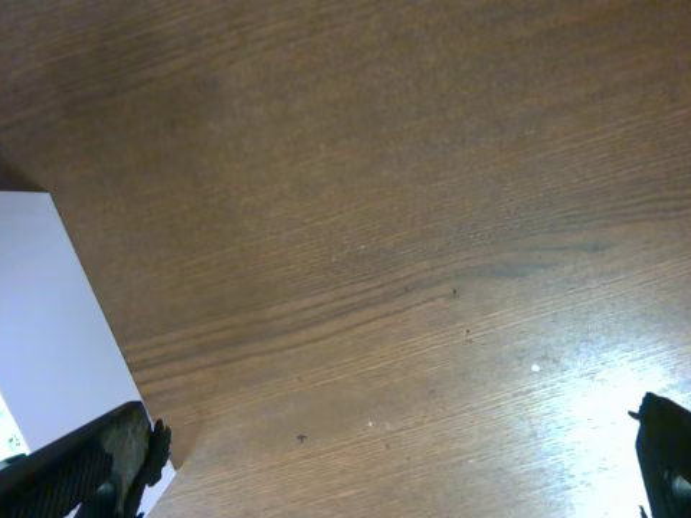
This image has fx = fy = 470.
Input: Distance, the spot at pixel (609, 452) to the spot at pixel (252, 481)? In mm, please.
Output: 231 mm.
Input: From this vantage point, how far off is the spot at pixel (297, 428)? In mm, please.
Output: 297 mm.
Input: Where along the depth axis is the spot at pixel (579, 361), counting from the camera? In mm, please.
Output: 284 mm.
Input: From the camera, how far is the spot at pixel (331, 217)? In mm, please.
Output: 281 mm.
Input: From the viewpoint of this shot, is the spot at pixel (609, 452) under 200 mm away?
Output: Nope.
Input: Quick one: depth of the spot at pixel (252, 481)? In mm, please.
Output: 303 mm.
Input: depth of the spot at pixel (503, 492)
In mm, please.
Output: 296 mm.
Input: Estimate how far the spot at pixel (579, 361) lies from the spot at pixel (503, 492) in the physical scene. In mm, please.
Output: 99 mm.
